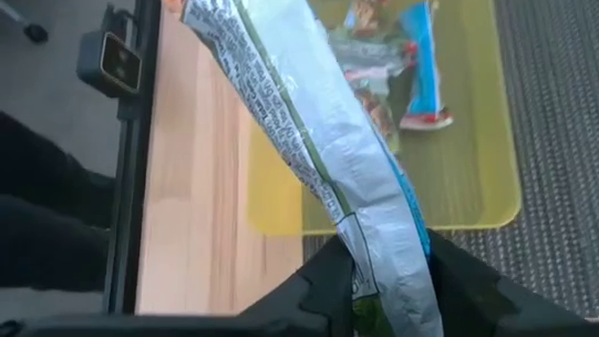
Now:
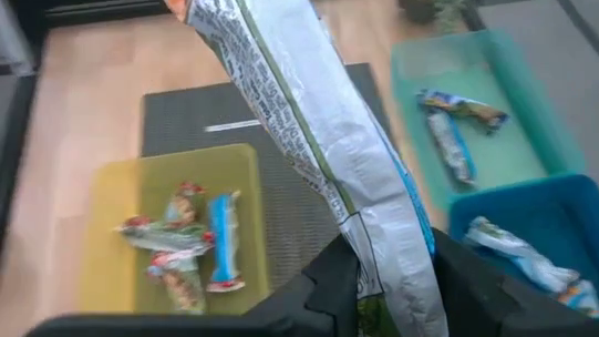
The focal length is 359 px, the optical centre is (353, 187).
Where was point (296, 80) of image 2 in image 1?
moved
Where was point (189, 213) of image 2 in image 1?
[375, 23]
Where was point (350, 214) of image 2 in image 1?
moved
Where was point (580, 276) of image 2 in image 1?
out of view
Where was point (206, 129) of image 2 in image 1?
out of view
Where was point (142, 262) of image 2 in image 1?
hidden
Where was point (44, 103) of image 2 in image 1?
out of view
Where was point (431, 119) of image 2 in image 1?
out of view
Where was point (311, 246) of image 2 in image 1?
[540, 83]
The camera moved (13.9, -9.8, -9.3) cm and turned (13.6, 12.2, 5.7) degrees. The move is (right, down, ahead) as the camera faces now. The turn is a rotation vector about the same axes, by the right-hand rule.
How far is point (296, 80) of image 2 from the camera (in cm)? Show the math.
In image 1: it moved, so can't triangulate
Depth ≈ 8.1 cm
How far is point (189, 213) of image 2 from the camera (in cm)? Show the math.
In image 1: (375, 23)
Lens distortion: small
Corrected for the turn = (375, 23) rotated by (-13.6, -12.2, -5.7) degrees = (288, 119)
Parallax in x = 288 − 189 = 99 px
Pixels from centre = 288 − 353 = -65 px
Depth = (focal length × move right − pixels from centre × move ahead) ÷ parallax = (359 × 13.9 − (-65) × (-9.3)) ÷ 99 = (4990.1 − 604.5) ÷ 99 = 4385.6 ÷ 99 = 44.3 cm
